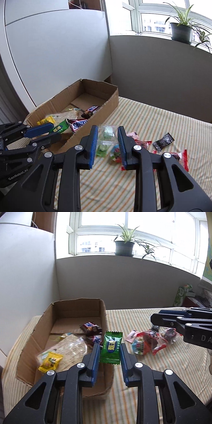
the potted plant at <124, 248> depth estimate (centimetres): 56.7
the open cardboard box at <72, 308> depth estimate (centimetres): 30.3
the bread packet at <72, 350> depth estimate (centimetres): 17.0
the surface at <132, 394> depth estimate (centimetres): 13.9
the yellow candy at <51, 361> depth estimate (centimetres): 13.3
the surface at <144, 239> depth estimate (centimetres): 107.1
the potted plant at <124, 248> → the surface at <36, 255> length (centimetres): 55.3
